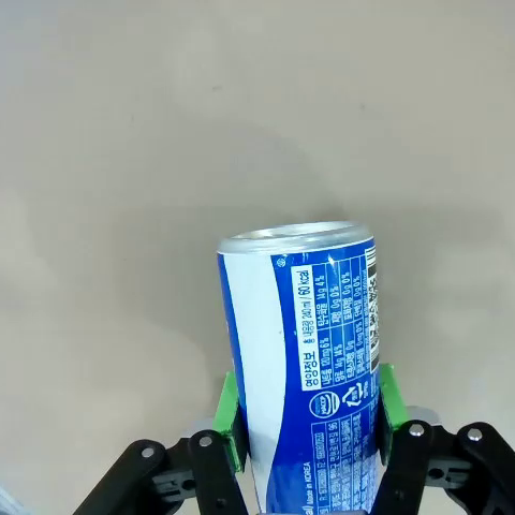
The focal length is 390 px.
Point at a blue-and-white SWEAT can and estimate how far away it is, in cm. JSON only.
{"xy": [298, 283], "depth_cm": 9.6}
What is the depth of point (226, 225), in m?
0.148
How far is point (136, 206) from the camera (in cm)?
15.0
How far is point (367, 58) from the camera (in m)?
0.130
